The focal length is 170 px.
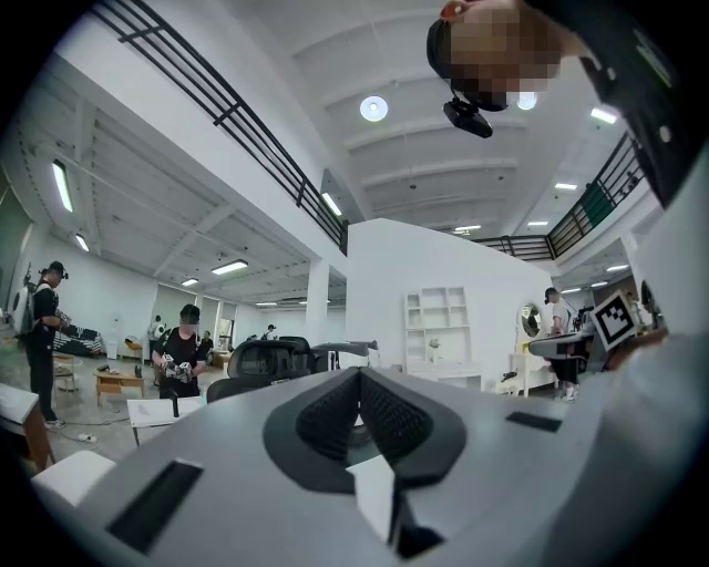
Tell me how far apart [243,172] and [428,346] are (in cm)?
307.9

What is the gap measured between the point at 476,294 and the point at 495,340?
81.3 cm

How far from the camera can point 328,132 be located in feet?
10.26

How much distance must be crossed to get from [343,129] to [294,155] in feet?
7.65

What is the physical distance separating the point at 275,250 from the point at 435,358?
3109mm

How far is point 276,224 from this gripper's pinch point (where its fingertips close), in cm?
194.6

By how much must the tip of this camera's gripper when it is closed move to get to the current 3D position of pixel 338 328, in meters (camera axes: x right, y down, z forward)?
(-0.455, 1.227, 4.652)

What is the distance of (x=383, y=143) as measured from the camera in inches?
153.40

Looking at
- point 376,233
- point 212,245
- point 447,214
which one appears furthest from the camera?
point 447,214

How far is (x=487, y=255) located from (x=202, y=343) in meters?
7.64

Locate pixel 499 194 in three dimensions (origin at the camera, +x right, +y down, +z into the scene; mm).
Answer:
(5432, -3384, 4627)

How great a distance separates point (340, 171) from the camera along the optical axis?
3.78 meters

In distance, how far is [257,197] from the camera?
1.41 m

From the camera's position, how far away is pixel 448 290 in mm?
2485

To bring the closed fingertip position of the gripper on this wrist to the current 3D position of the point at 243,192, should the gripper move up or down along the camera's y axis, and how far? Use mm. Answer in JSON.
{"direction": "up", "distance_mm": 903}

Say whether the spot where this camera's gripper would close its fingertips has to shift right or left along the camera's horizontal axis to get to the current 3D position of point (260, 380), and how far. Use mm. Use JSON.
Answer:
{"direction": "left", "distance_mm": 353}

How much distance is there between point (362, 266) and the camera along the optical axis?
331.5 centimetres

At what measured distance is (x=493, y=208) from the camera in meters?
5.29

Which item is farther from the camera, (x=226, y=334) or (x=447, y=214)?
(x=447, y=214)

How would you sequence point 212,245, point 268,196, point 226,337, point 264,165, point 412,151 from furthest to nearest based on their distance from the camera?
point 226,337 → point 412,151 → point 212,245 → point 264,165 → point 268,196

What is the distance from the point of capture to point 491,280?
2.38 metres

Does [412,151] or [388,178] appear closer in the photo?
[412,151]

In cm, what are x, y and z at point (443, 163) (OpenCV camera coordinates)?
(282.9, -382.7, 421.2)

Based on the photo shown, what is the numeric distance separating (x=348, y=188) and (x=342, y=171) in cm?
51.0

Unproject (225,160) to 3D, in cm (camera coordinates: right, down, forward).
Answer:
(-110.9, -108.0, 102.9)

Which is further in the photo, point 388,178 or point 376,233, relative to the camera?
point 388,178

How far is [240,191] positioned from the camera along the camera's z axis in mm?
1229
